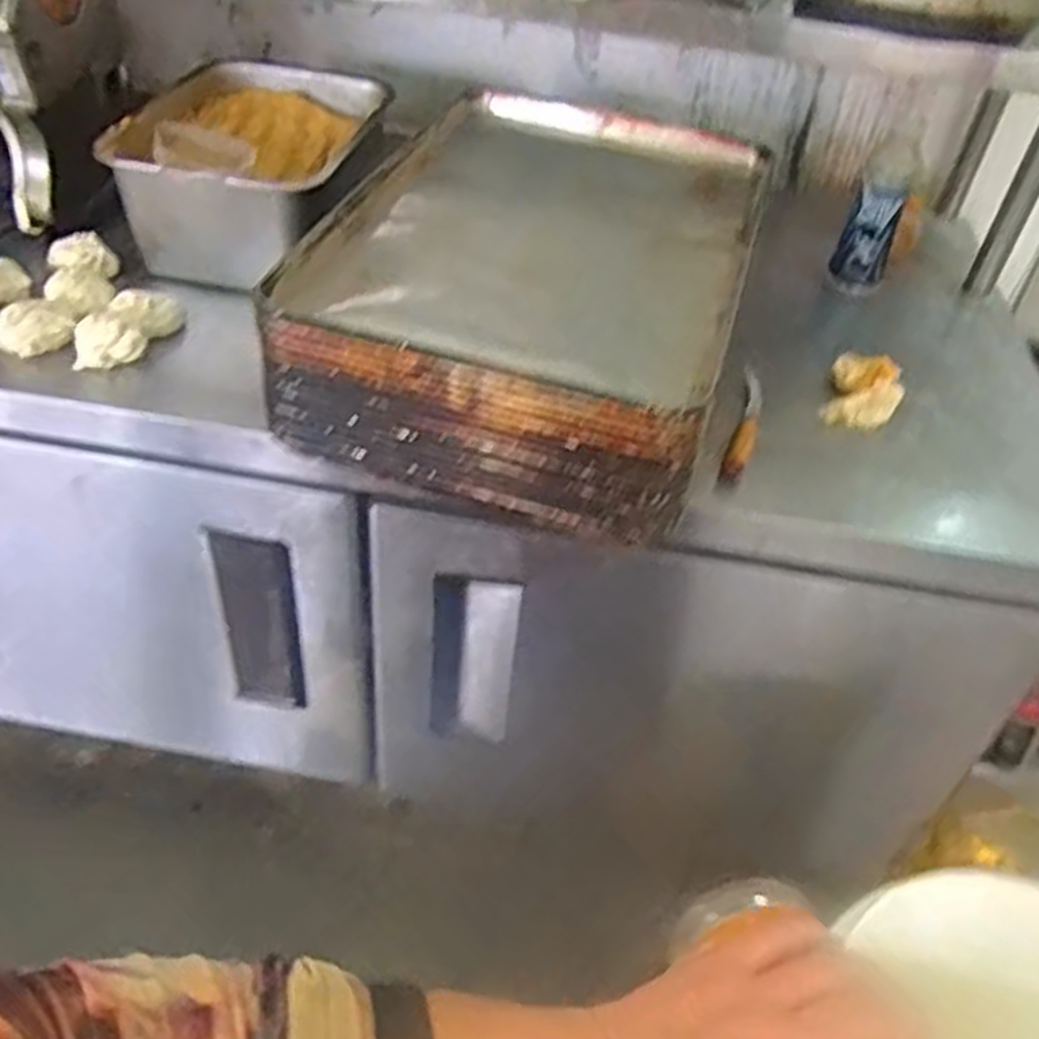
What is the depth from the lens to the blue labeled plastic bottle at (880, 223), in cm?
116.6
